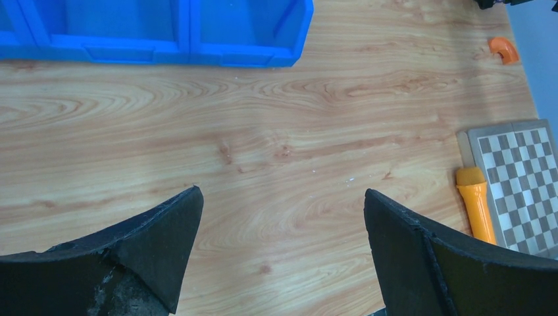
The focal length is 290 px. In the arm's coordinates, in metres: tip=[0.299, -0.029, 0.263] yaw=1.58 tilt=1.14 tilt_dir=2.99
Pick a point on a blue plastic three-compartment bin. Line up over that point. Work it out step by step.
Blue plastic three-compartment bin: pixel (237, 33)
Where the gripper would land: (219, 212)
Error right in the picture: about 0.009 m
Error up in the picture: about 0.271 m
Picture right, in the arm's axes = (cos(yaw), sin(yaw)) = (cos(1.58), sin(1.58)) = (-0.009, 1.000)
Picture up, in the arm's axes = (-sin(yaw), cos(yaw)) = (-1.000, -0.009)
Move = error right * picture right + error up * picture up = 0.009 * (-0.009, 1.000) + 0.271 * (-1.000, -0.009) = (-0.271, 0.007) m
Target = tip + move = (0.299, -0.029) + (-0.271, 0.007) = (0.028, -0.022) m
Length of the move = sqrt((-0.271)^2 + 0.007^2) = 0.271 m
Lined up before the move (within 0.02 m)? 0.271 >= 0.02, so no
